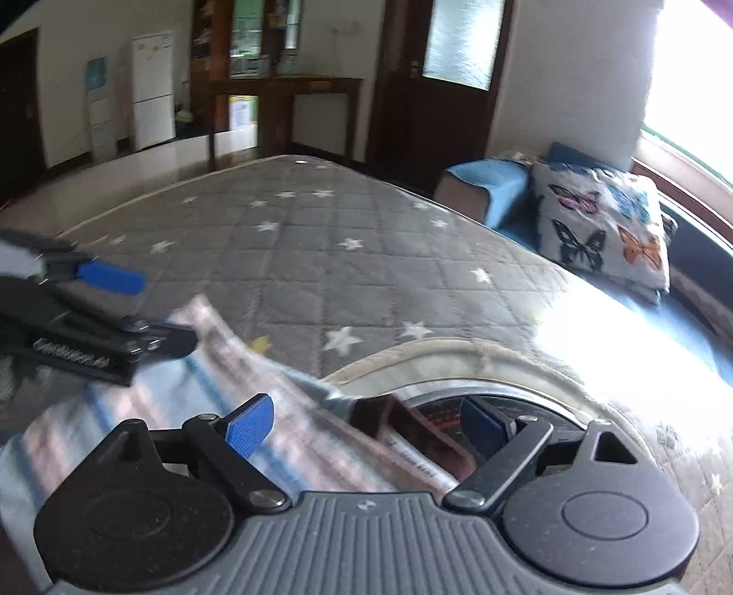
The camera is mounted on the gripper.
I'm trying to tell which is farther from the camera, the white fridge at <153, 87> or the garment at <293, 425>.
The white fridge is more distant.
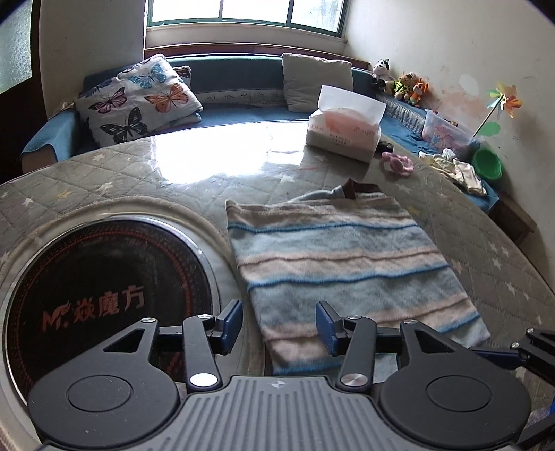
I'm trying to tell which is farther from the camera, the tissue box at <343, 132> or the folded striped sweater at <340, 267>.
The tissue box is more distant.
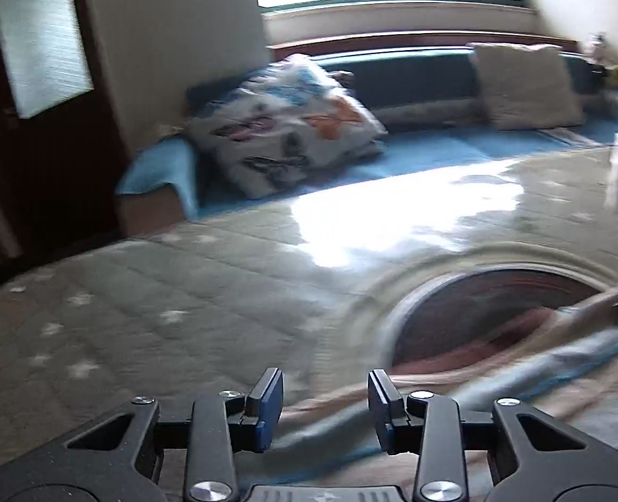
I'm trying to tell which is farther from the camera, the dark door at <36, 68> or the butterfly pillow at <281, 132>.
The dark door is more distant.
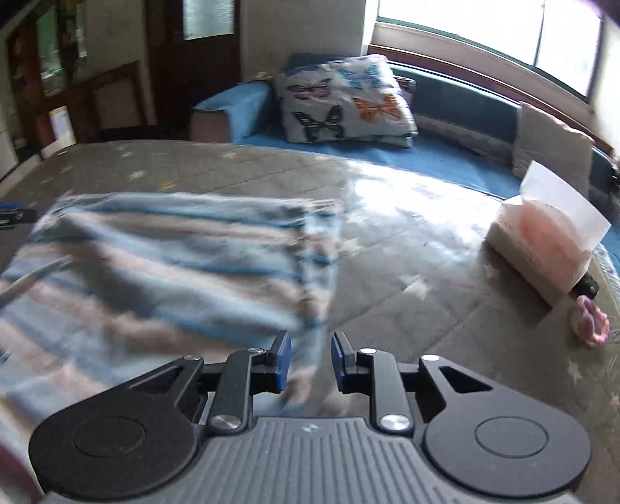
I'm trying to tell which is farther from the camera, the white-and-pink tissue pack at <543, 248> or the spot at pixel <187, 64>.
The spot at pixel <187, 64> is more distant.
